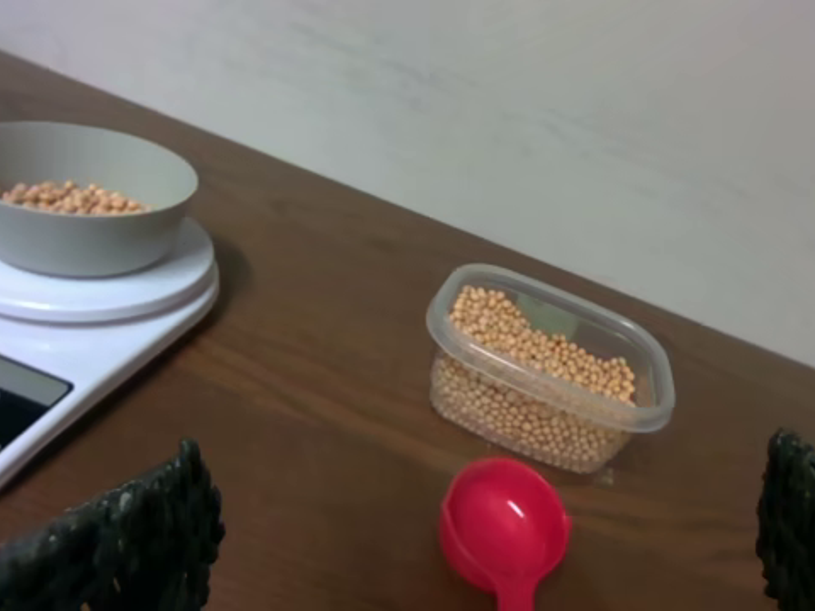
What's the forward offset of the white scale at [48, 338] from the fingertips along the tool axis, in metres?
0.175 metres more.
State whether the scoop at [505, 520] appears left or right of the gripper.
Hmm, right.
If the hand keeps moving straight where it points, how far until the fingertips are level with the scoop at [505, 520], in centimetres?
About 14.5 centimetres.
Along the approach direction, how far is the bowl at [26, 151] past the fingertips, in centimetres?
About 26.2 centimetres, forward only.
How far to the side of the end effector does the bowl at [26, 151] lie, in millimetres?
It comes to 274 millimetres left.
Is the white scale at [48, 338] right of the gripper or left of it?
Hmm, left.
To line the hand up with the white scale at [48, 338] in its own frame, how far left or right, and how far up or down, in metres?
It's 0.223 metres left and 0.063 metres down.
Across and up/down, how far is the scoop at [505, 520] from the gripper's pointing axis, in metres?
Shift 0.013 metres right and 0.154 metres down.
